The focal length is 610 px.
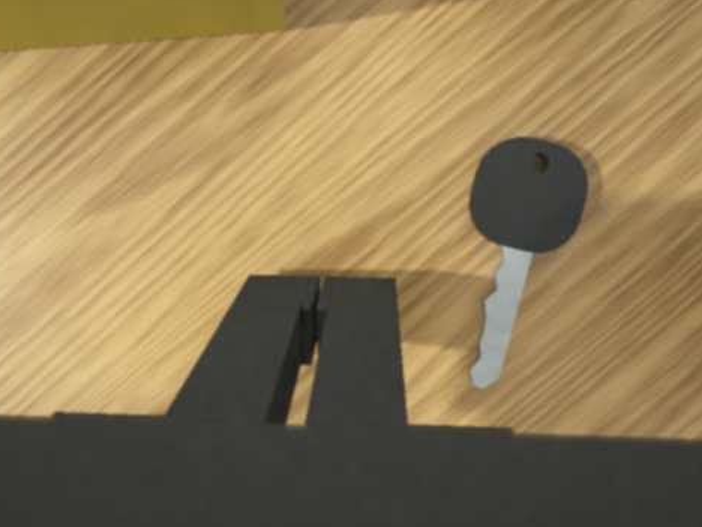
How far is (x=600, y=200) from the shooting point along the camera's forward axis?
13.0 cm

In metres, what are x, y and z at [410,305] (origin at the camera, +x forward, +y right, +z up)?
(0.130, 0.013, -0.009)

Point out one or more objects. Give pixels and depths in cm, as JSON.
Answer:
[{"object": "key", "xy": [519, 230], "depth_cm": 12.6}]

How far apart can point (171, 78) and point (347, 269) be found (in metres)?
0.05

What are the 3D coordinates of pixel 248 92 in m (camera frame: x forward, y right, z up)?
(0.125, -0.021, 0.035)

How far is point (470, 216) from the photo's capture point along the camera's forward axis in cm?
12.9

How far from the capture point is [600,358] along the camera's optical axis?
0.436ft

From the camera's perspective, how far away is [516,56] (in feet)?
0.42

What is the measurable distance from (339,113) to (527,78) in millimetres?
40

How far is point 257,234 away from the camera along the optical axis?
127mm

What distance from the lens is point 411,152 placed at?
5.02 inches

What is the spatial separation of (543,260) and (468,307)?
0.061ft

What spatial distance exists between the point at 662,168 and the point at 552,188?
0.03 meters

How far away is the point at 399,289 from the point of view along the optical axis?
0.425 ft

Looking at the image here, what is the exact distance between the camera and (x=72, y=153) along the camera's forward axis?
0.12 m
